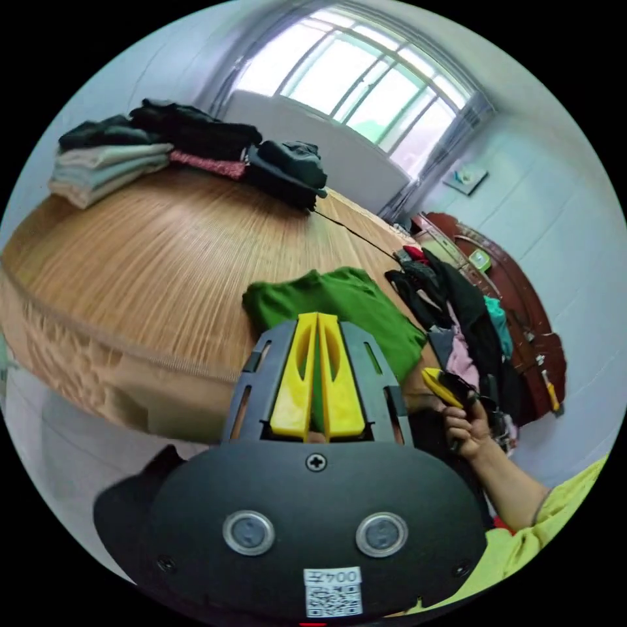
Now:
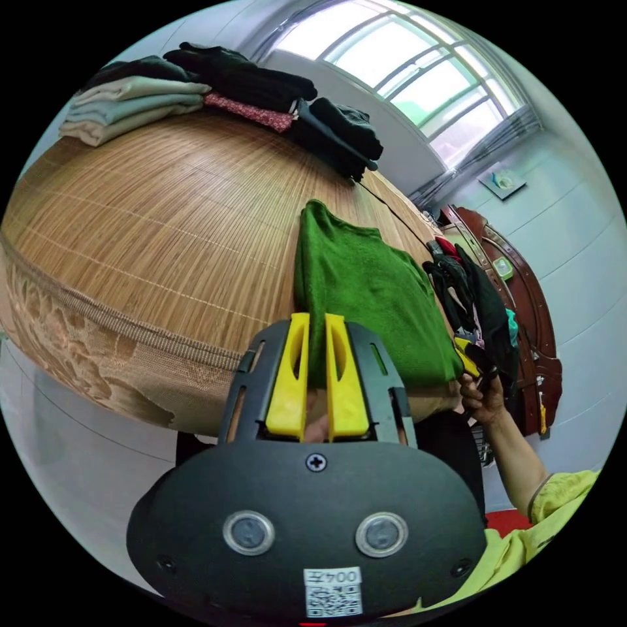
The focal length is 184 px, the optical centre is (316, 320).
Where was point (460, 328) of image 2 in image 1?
[433, 327]
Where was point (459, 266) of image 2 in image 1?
[427, 268]
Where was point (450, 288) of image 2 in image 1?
[419, 290]
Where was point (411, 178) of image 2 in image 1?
[380, 196]
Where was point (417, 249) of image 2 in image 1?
[380, 261]
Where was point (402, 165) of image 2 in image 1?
[368, 184]
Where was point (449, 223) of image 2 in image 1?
[420, 230]
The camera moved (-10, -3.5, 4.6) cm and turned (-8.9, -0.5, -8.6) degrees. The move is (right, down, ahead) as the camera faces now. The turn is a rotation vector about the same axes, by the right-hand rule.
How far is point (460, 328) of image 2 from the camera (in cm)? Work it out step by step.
Match in image 1: (433, 327)
Lens distortion: too large to triangulate
Depth by eye ≈ 58.5 cm
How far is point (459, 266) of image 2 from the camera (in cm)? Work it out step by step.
Match in image 1: (427, 268)
Lens distortion: too large to triangulate
Depth by eye ≈ 76.5 cm
